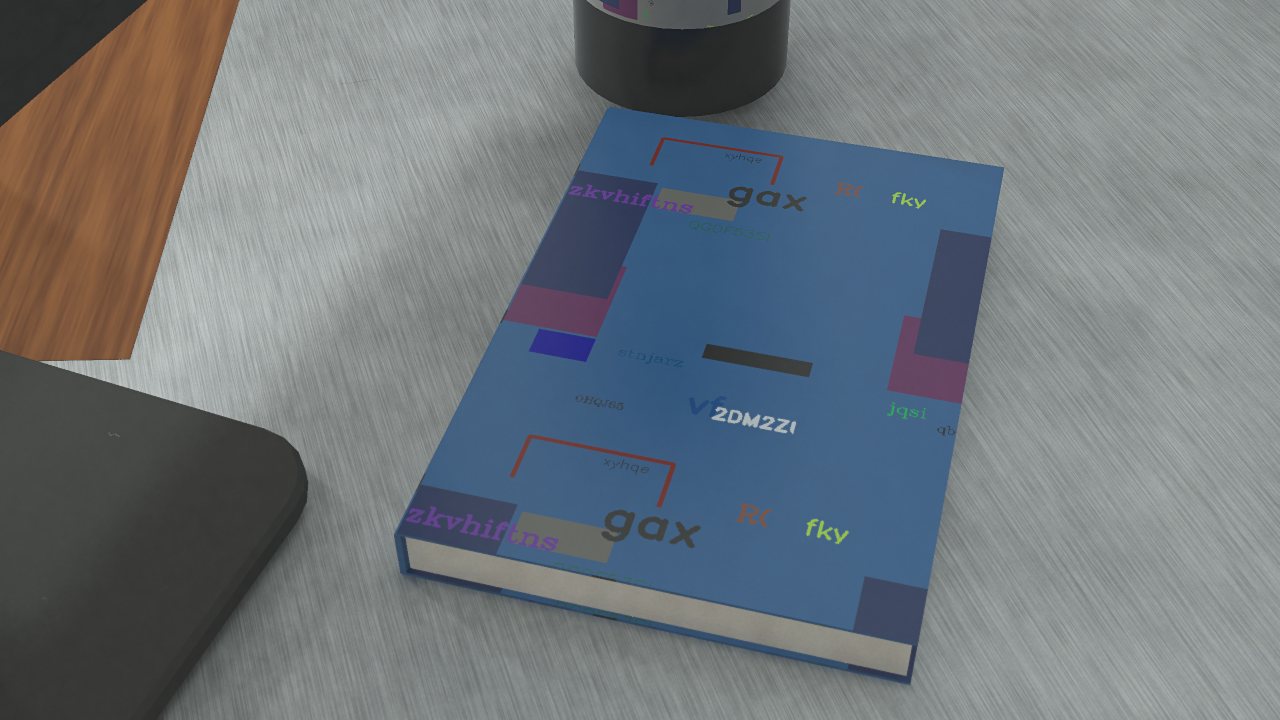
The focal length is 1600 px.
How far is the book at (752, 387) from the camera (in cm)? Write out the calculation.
True size ≈ 14.8 cm
Endpoints: (493, 338), (957, 426)
Apparent size = √((957 − 493)² + (426 − 338)²) = 472 px
Distance from the camera = focal length × true size ÷ apparent size = 1600 × 14.8 ÷ 472 = 50.2 cm
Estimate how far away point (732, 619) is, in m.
0.441
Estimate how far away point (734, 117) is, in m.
0.631
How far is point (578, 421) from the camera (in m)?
0.484
